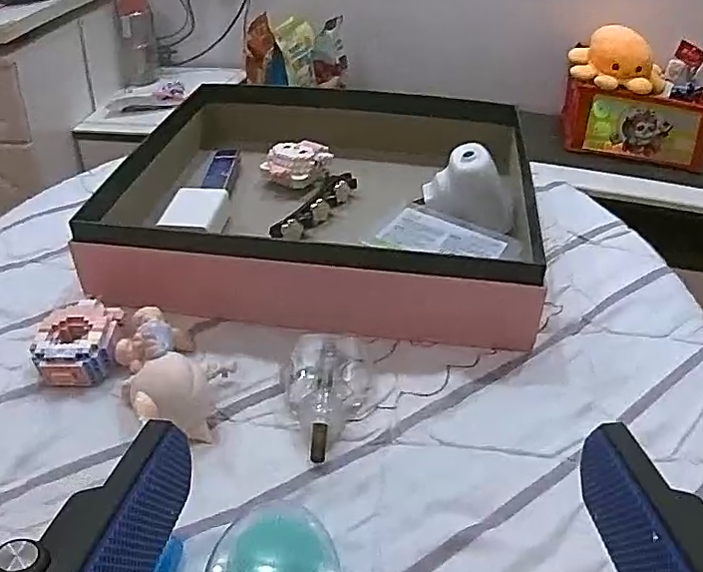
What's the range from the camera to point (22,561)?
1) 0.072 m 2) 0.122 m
1
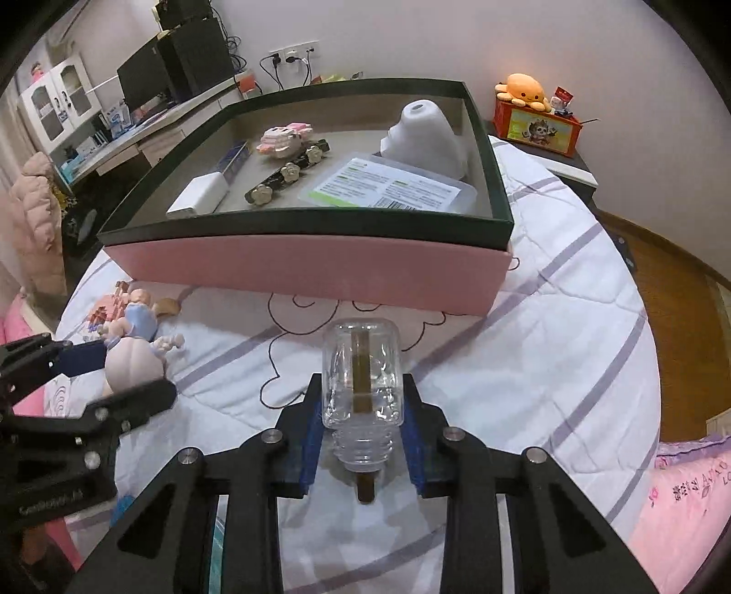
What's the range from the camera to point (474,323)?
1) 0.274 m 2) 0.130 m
2
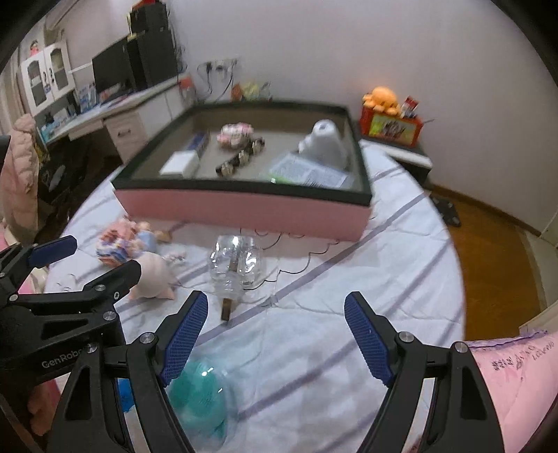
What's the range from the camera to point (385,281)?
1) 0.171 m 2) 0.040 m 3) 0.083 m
1
